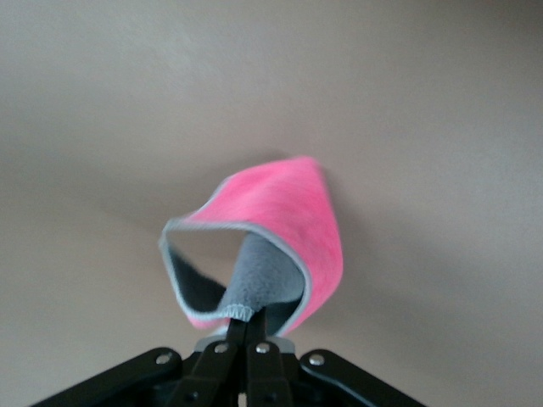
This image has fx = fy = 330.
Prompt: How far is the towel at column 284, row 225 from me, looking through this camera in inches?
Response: 7.9

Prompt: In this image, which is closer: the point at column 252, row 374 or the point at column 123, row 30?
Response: point at column 252, row 374

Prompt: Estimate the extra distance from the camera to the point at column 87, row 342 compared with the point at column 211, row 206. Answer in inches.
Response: 3.6

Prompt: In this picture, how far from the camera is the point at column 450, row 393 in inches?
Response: 13.8

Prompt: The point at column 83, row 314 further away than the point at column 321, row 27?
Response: yes

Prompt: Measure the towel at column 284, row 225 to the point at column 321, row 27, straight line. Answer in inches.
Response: 7.8

